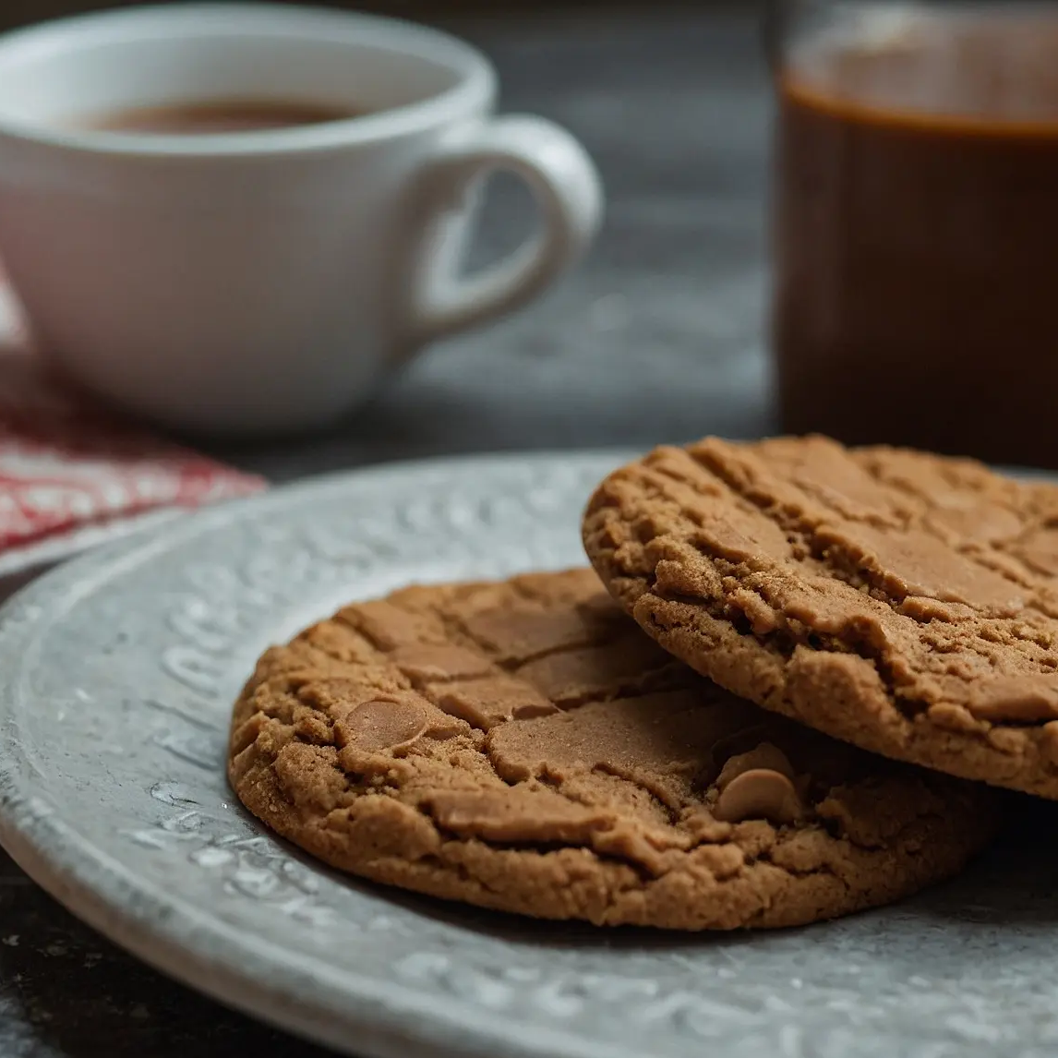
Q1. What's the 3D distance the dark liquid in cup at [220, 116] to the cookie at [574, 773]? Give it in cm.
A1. about 18.0 centimeters

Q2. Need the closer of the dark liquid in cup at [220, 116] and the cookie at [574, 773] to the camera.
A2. the cookie

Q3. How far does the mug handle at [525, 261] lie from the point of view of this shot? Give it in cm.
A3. about 46.2 centimeters

